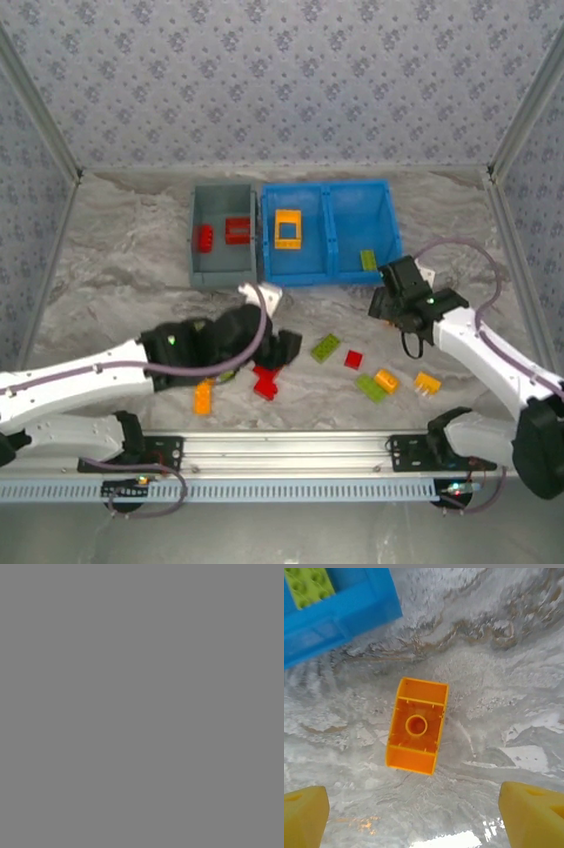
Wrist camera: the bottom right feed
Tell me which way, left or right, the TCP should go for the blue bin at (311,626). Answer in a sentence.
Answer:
For the blue bin at (311,626), it's left.
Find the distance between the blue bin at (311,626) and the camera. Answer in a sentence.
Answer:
It's 5.4 in away.
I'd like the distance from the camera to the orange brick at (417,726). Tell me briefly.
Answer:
Estimated at 5.6 in.
